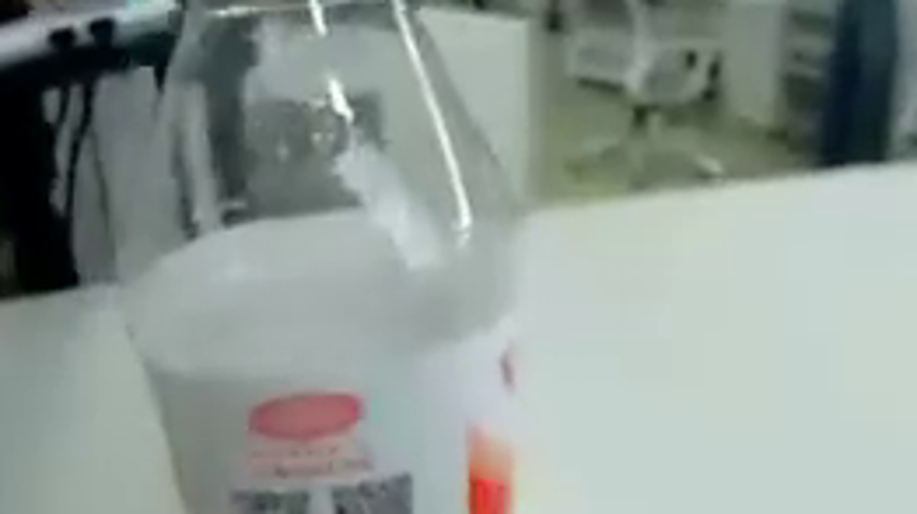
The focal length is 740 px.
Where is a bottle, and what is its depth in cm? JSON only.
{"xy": [320, 222], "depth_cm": 8.4}
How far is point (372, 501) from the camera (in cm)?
9.5
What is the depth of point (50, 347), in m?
0.333
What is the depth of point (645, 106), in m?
2.918
